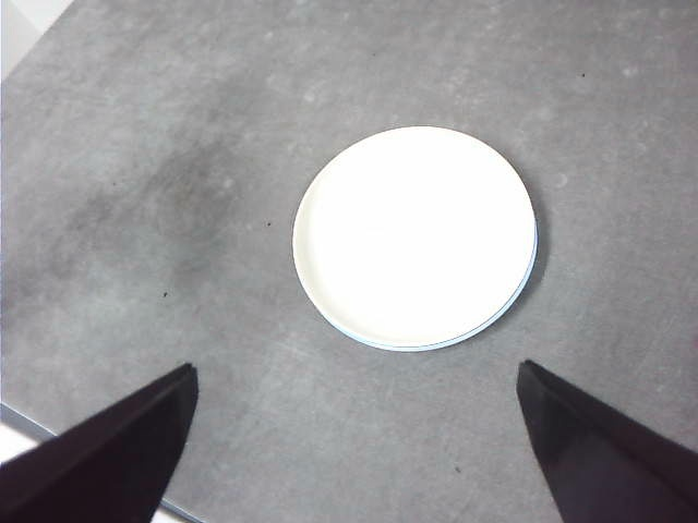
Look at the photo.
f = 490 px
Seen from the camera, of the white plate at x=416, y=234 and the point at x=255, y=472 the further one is the white plate at x=416, y=234.
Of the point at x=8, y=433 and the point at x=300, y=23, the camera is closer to the point at x=8, y=433.
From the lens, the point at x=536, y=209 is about 43.2 cm away.
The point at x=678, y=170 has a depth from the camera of 41.6 cm.
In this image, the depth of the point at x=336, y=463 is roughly 37.2 cm.
